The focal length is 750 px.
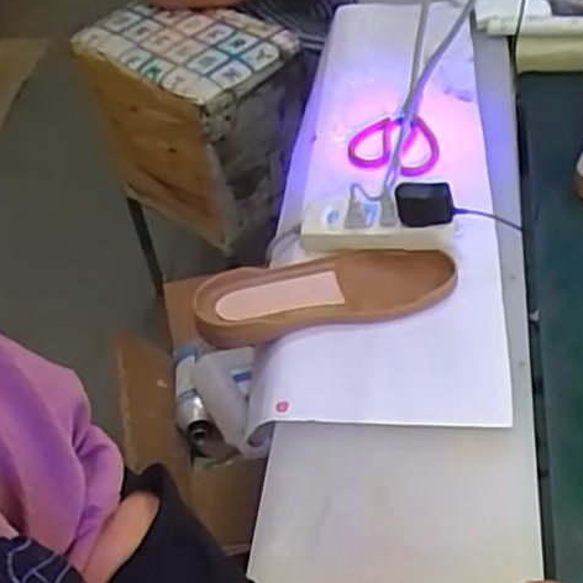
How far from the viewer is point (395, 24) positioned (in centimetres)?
112.7

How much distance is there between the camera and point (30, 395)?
1.101ft

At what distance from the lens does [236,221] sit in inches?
59.62

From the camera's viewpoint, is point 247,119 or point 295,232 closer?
point 295,232

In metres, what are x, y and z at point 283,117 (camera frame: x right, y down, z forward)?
(-0.015, -0.337, 1.487)

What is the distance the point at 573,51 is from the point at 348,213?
0.54 m

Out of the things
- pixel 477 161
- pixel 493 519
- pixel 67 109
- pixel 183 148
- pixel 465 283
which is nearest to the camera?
pixel 493 519

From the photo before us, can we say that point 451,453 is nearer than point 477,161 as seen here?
Yes

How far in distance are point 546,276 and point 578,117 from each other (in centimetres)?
32.8

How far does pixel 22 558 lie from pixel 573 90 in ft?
3.50

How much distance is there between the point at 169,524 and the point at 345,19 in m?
0.97

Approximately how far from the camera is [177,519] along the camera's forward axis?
394mm

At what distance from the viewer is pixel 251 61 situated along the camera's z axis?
1368mm

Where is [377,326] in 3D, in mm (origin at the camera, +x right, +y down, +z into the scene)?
(89, 36, 775)

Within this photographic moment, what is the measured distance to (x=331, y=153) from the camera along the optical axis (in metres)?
0.99

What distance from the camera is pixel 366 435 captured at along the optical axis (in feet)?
2.30

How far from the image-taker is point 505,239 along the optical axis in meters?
0.79

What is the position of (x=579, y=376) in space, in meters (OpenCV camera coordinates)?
(0.304, 0.089, 0.775)

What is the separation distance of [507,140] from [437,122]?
5.48 inches

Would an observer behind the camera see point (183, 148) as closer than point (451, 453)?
No

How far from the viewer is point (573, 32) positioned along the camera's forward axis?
1121 mm

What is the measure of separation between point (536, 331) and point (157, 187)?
3.164 feet

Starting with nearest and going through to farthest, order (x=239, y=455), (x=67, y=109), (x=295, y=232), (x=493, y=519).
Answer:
(x=493, y=519) → (x=295, y=232) → (x=239, y=455) → (x=67, y=109)
